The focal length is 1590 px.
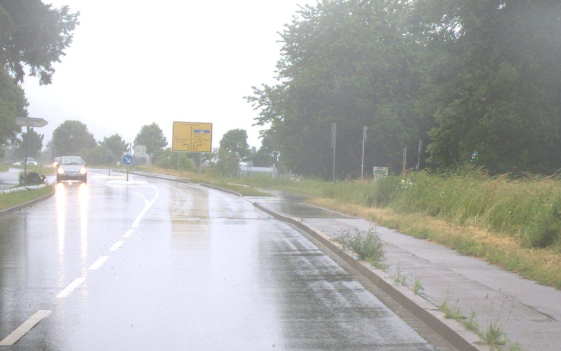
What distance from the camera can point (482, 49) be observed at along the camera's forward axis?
68.8 meters

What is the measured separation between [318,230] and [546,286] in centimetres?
1601

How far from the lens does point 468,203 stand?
32738mm

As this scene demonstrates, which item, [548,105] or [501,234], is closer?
[501,234]

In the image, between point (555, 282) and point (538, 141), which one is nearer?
point (555, 282)

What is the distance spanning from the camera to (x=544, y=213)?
26.0m

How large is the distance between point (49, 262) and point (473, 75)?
20354mm

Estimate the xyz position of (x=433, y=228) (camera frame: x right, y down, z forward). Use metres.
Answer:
(2.98, 1.02, 30.84)

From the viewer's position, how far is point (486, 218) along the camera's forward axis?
97.7ft

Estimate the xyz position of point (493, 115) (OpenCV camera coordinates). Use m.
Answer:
(9.59, -2.68, 71.82)

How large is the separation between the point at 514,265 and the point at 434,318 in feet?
21.8

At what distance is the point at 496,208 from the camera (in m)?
30.0

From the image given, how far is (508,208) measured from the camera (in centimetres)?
2919

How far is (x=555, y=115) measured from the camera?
67299 millimetres

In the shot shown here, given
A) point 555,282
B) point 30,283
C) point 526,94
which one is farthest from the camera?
point 526,94

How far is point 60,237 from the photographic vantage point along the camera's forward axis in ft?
200

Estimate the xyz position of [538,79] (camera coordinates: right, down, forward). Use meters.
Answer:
(10.98, -4.06, 67.85)

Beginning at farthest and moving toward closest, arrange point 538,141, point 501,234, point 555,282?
point 538,141 > point 501,234 > point 555,282

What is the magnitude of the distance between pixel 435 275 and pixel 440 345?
266 inches

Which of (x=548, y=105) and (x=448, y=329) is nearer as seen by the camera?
(x=448, y=329)

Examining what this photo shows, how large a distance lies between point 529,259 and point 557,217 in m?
2.61

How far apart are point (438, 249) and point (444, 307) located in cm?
1005

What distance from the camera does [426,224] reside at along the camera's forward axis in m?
32.7
